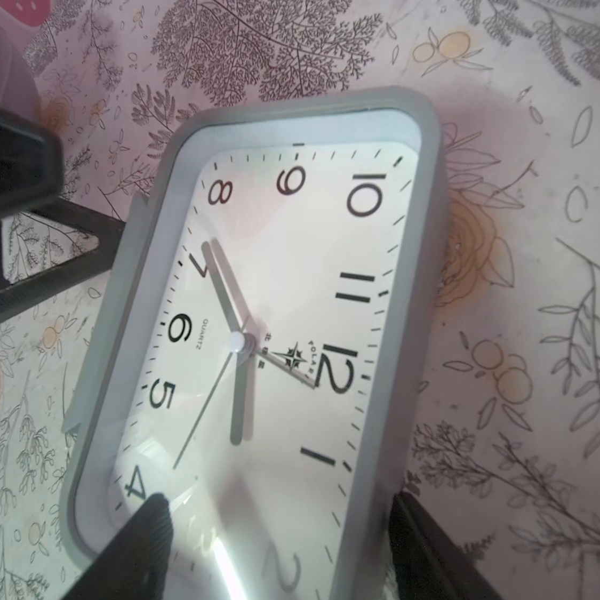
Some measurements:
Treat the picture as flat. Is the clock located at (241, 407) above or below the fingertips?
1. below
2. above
2. above
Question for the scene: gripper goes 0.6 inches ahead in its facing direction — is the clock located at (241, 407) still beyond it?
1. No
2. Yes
2. Yes
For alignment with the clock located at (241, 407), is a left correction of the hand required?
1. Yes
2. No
1. Yes
